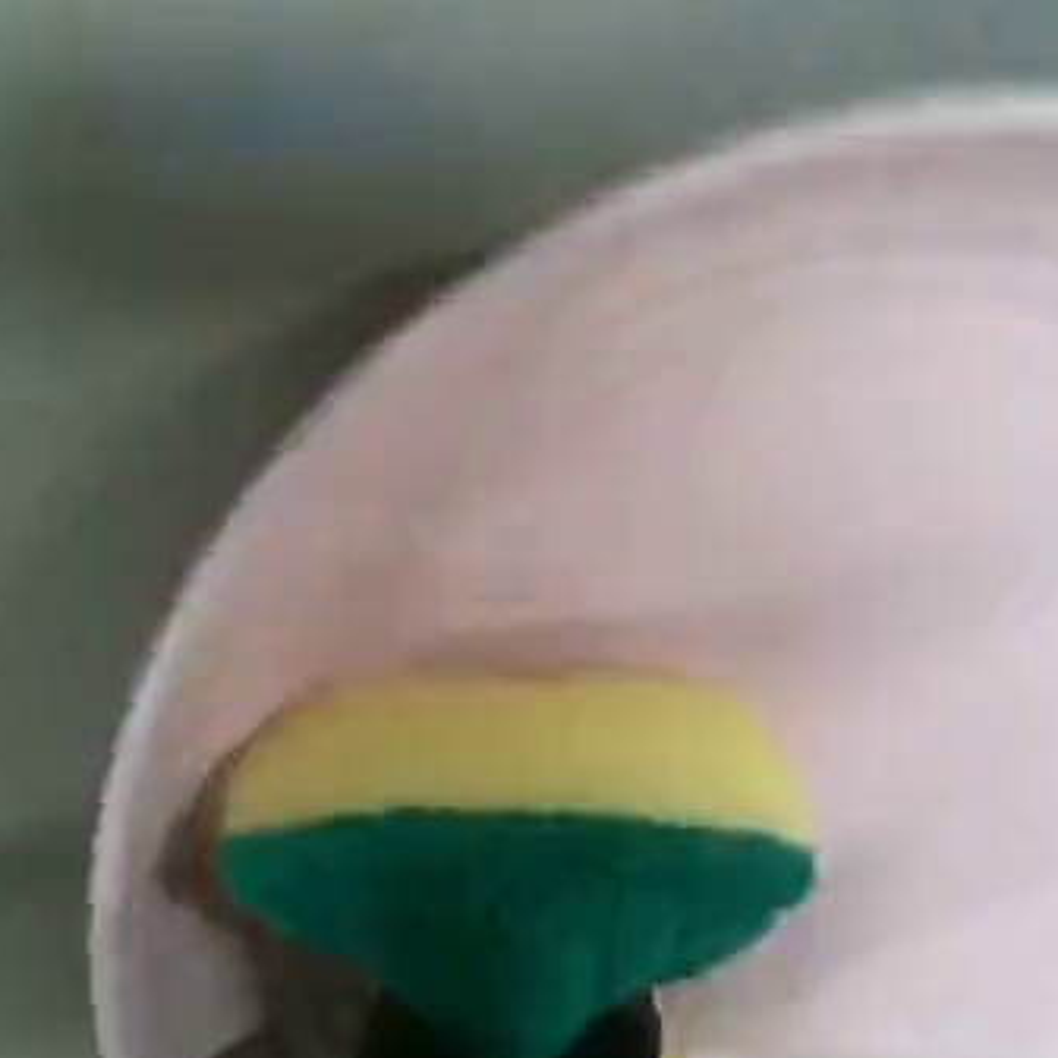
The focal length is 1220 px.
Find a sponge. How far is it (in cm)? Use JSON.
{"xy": [527, 848], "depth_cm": 13.8}
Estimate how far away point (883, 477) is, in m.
0.153
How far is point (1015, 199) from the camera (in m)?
0.130
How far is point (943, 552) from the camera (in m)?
0.159
